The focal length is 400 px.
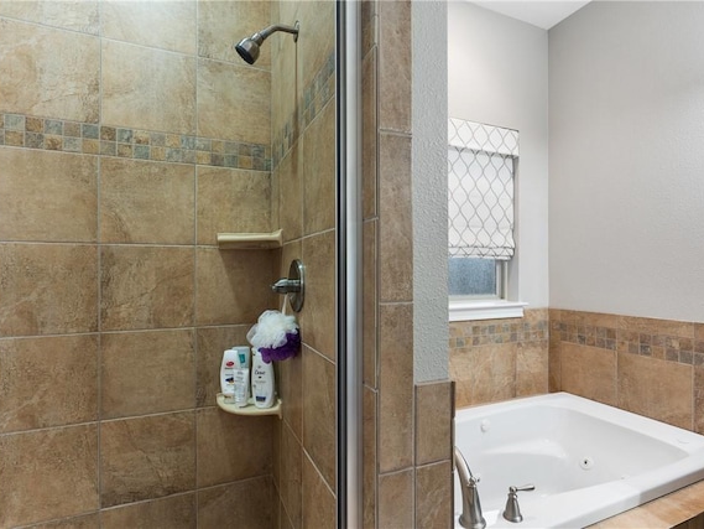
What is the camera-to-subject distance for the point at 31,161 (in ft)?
3.66

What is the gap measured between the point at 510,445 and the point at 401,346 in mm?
1483

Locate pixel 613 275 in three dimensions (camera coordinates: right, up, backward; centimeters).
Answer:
(123, -5, -187)

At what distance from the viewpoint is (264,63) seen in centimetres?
132

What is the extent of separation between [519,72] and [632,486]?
1.93 m

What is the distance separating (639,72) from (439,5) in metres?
1.63

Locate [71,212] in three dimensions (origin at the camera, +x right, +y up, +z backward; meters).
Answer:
(-0.79, 0.15, -1.15)

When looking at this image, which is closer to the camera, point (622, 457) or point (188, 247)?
point (188, 247)

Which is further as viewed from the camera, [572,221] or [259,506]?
[572,221]

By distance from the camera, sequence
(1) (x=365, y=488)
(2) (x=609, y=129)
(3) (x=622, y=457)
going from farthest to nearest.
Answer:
1. (2) (x=609, y=129)
2. (3) (x=622, y=457)
3. (1) (x=365, y=488)

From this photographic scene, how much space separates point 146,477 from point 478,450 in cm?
128

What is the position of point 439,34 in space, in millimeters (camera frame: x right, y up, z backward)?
(153, 400, -696)

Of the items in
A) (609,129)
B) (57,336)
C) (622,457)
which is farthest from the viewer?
(609,129)

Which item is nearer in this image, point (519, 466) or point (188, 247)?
point (188, 247)

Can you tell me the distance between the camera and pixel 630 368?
179 centimetres

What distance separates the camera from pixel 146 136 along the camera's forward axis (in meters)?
1.23

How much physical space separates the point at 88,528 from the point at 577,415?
1930 mm

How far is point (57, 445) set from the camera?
1.14m

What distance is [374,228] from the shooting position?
0.66 meters

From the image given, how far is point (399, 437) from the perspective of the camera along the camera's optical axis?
66 cm

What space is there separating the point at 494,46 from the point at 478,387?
68.2 inches

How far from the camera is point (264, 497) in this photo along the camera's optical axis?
133 cm

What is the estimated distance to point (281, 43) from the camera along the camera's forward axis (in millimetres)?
1179
